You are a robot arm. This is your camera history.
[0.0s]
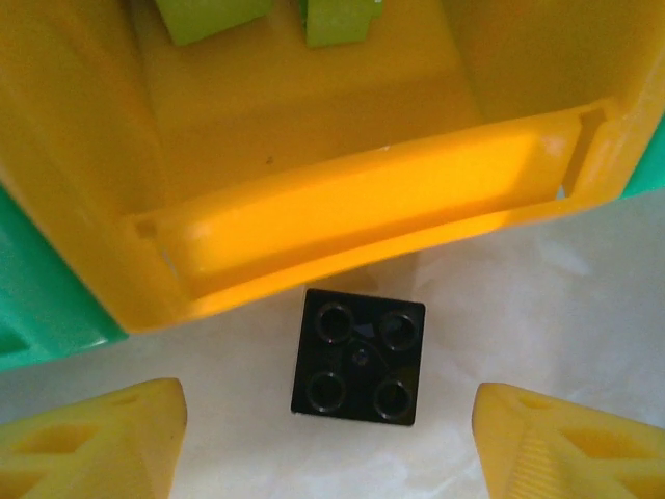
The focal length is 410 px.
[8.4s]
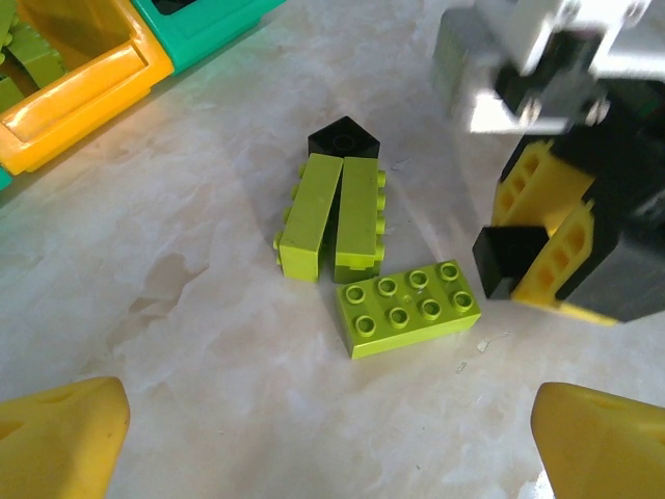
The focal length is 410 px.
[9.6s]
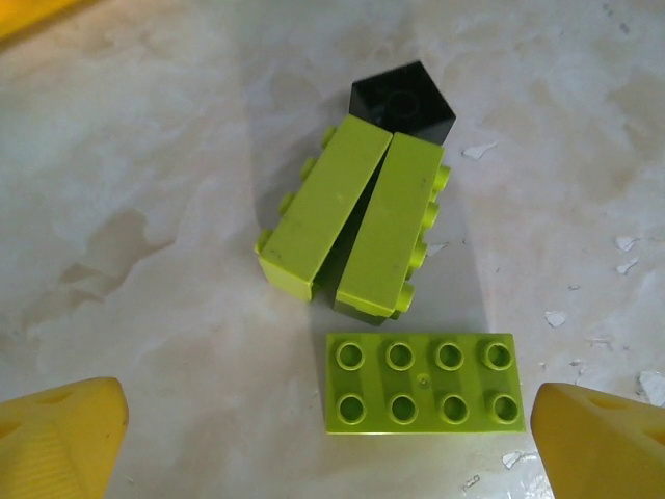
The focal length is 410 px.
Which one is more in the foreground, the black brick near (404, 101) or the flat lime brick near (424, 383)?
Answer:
flat lime brick
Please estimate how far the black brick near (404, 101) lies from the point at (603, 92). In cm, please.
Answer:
10.8
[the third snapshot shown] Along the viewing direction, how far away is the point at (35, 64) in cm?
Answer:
19.3
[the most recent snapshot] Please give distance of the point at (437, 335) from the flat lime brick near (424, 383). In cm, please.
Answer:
1.6
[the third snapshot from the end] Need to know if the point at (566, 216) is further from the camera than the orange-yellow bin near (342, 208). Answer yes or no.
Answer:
yes
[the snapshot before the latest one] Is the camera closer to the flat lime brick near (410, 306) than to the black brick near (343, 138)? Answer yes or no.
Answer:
yes
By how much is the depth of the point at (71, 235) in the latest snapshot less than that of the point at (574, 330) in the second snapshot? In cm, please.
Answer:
4.1
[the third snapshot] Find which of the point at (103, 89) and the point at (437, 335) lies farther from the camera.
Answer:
point at (103, 89)
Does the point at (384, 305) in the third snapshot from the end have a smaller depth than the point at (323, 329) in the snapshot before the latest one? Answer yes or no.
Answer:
yes
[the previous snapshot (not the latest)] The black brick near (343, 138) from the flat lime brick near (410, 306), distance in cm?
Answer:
11.3
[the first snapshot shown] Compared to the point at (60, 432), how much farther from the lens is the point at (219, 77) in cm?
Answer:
5.3
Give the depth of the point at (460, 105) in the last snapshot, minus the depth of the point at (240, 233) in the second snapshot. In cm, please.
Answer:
-4.8
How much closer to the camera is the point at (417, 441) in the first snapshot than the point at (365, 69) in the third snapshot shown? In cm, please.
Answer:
7.5
